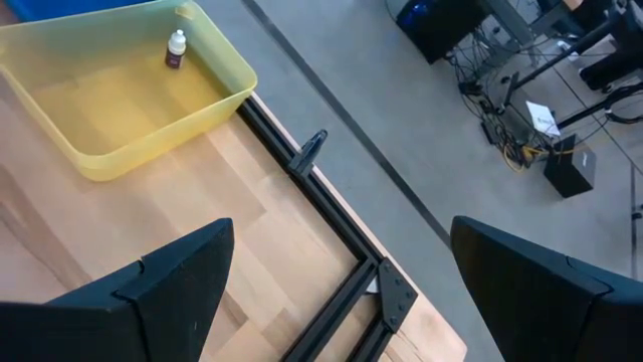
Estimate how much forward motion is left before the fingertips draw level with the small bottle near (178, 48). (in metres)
Approx. 0.282m.
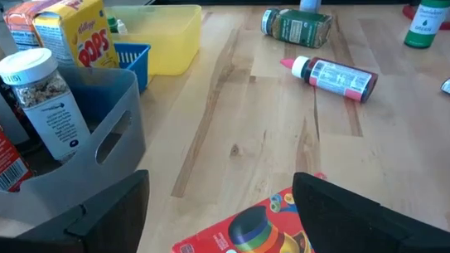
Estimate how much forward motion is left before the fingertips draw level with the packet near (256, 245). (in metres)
Approx. 0.033m.
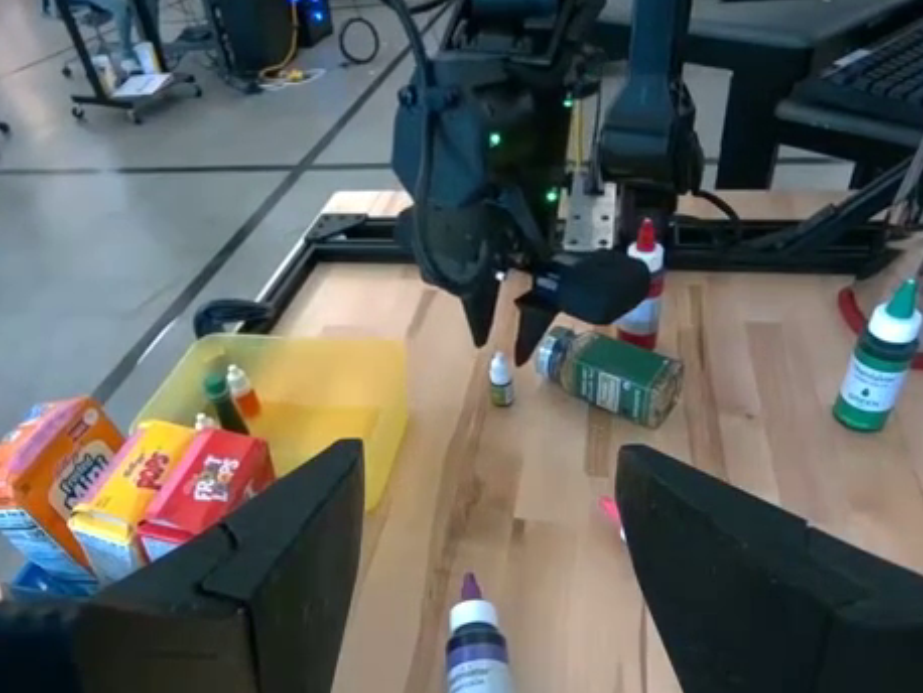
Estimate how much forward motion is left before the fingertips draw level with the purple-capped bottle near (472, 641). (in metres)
Approx. 0.197m.
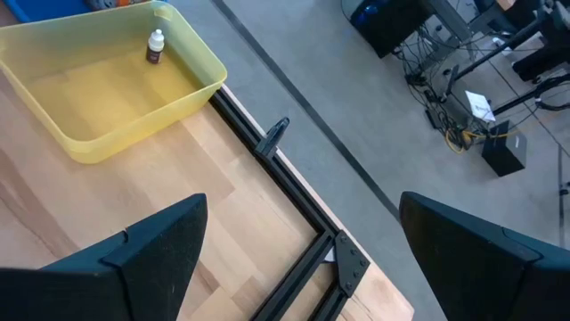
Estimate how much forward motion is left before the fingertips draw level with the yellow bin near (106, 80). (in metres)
Approx. 0.251m.
